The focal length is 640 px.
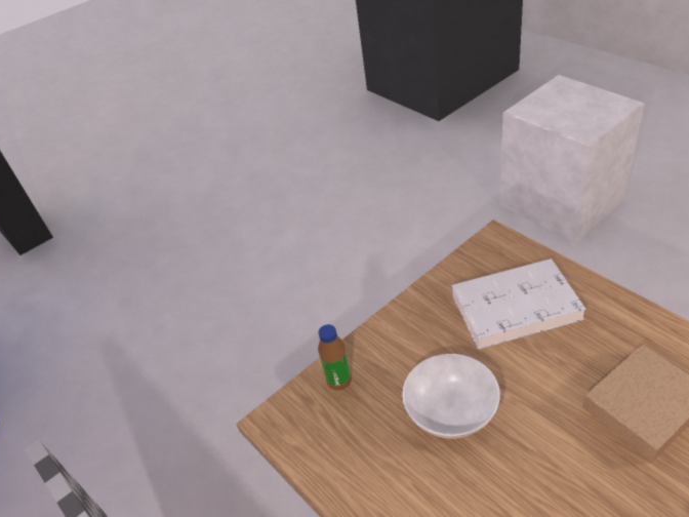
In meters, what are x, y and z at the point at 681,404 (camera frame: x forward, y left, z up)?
(0.973, -0.532, -0.231)

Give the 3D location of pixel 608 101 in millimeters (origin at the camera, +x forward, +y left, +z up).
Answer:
(2092, -890, 531)

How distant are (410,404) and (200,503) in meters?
0.912

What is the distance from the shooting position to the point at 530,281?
3.992 ft

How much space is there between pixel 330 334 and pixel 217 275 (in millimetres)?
1369

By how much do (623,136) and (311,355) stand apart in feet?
4.128

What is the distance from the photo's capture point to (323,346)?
1.066m

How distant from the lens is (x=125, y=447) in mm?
1871

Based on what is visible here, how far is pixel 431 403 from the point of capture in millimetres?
1082

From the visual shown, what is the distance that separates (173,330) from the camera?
2.179 meters

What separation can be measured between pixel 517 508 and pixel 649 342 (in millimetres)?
406

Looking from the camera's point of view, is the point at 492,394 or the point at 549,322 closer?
the point at 492,394

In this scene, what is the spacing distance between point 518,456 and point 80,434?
142.4 centimetres

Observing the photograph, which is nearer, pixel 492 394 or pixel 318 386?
pixel 492 394

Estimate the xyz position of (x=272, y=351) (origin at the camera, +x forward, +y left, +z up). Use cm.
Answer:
(205.2, 23.0, -29.7)

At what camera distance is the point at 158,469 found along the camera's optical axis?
5.918ft

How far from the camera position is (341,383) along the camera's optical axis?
112.3 cm

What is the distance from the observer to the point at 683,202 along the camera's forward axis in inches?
89.82

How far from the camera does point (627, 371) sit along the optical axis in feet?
3.379

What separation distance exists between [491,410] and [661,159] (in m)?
1.899
